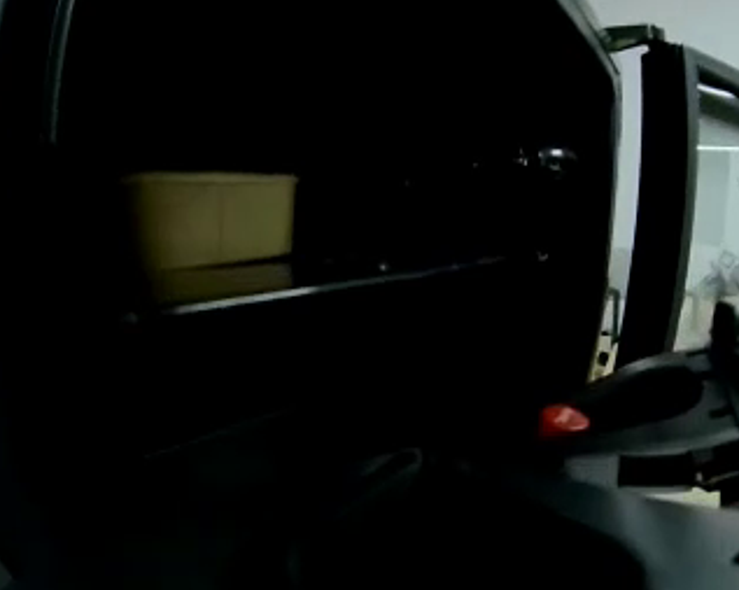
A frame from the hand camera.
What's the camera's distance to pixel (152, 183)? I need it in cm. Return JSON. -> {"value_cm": 15.3}
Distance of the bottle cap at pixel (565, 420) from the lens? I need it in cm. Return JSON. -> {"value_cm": 16.4}
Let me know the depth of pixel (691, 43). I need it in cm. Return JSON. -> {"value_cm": 118.0}
